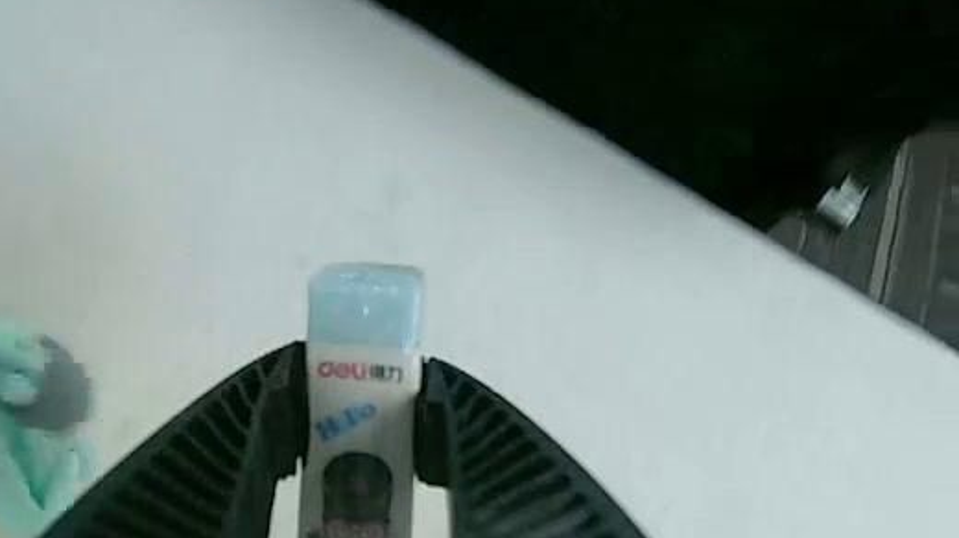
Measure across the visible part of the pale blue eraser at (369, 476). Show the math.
Actual size ≈ 1.7 cm
Endpoints: (302, 474), (411, 478)
Size in pixels = sqrt((411 - 302)^2 + (478 - 474)^2) = 109 px
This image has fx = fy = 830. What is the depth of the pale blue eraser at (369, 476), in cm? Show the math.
Distance from the camera = focal length * actual size / size in pixels = 830 * 1.7 / 109 = 12.9 cm
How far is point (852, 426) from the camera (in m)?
0.41
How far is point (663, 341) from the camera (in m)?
0.40
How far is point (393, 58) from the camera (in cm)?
43.2
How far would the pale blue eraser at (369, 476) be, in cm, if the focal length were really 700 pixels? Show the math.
Distance from the camera = focal length * actual size / size in pixels = 700 * 1.7 / 109 = 10.9 cm
